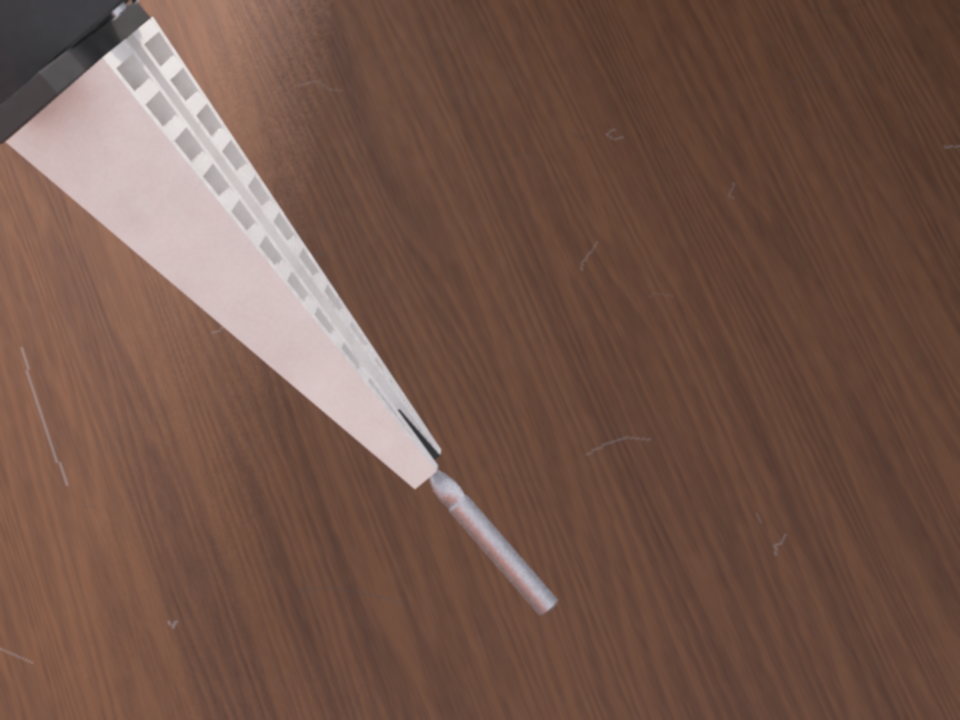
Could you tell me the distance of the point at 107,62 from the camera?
2.099 feet

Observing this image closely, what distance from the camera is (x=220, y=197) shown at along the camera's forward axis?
2.176ft

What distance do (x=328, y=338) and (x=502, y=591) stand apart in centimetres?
23.3

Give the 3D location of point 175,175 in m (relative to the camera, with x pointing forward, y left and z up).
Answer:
(0.650, 0.064, 0.039)

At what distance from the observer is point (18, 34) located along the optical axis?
0.647m

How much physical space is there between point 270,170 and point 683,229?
131 millimetres

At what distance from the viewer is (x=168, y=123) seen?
2.156 feet

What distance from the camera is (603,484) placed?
2.972 ft

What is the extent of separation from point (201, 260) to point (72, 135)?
0.039 m

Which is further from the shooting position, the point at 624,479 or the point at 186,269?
the point at 624,479

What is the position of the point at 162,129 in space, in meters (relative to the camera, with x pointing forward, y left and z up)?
(0.647, 0.067, 0.048)

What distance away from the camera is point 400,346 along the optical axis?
933 millimetres

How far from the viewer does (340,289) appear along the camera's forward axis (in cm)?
94.4

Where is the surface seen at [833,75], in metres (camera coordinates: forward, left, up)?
(0.988, -0.113, 0.091)

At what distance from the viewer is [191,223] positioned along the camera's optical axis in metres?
0.655

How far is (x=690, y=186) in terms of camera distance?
0.964 metres

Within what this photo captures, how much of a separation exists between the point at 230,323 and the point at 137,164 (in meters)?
0.041

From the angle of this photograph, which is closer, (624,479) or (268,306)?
(268,306)

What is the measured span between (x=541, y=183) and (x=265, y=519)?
0.479 feet

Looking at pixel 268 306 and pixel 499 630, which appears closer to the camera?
pixel 268 306

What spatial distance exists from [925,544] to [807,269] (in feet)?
0.332
